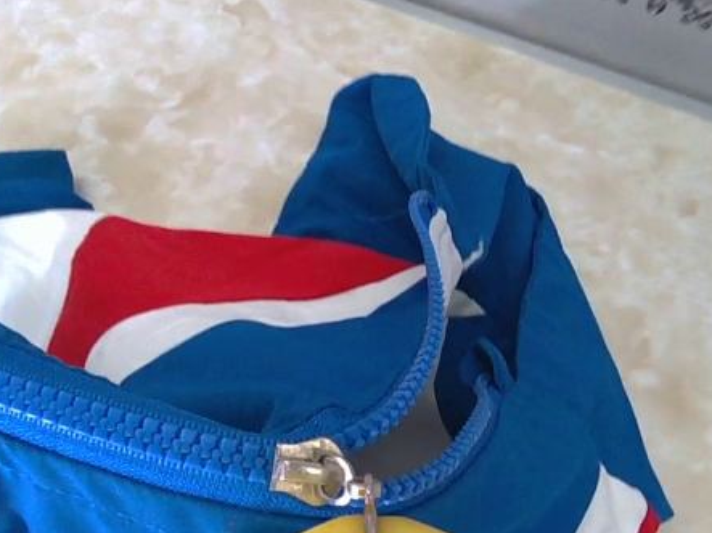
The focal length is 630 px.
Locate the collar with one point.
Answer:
[394, 121]

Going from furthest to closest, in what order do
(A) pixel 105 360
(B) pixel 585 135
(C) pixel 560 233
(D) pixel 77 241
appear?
(B) pixel 585 135, (C) pixel 560 233, (D) pixel 77 241, (A) pixel 105 360

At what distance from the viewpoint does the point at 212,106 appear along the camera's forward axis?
475 millimetres

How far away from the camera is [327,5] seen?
530 millimetres

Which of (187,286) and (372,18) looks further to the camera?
(372,18)

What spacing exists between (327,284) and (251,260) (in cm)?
4.6

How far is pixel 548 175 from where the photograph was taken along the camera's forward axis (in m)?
0.434

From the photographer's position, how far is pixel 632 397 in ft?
1.150

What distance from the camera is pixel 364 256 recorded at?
1.157 feet

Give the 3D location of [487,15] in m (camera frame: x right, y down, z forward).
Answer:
(0.108, -0.205, 0.529)

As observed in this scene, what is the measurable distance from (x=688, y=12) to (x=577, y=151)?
0.125 meters

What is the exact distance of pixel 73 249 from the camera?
349 millimetres

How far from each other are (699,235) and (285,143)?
0.284 m

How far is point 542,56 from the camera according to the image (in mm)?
503

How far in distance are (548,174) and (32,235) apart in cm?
32.5

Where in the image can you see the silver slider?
(312,471)

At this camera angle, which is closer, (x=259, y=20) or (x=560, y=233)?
(x=560, y=233)

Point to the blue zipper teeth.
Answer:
[60, 402]

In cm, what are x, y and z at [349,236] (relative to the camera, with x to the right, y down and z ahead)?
(-0.4, -1.7, 37.7)

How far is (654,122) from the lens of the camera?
0.455 m
